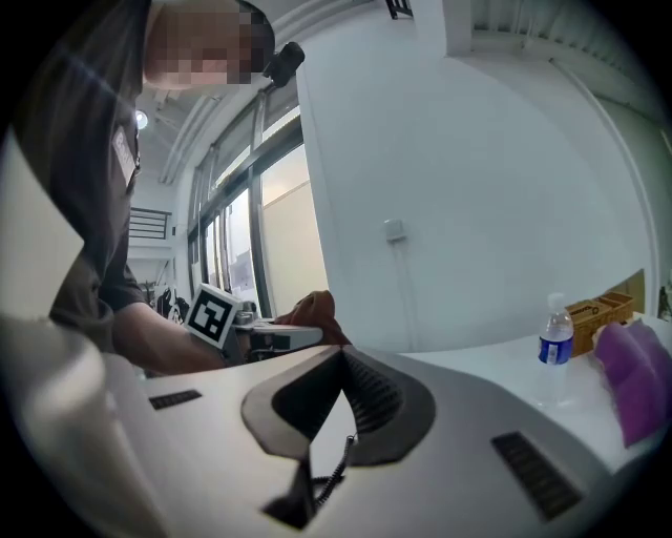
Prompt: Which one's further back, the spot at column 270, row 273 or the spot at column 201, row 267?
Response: The spot at column 201, row 267.

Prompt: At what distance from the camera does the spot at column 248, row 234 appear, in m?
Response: About 1.56 m.

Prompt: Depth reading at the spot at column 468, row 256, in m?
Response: About 0.53 m.

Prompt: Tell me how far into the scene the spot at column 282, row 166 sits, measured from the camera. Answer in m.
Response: About 1.41 m.

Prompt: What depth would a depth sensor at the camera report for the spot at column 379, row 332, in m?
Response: About 0.69 m.

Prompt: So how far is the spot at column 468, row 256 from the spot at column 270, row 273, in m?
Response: About 1.49 m.

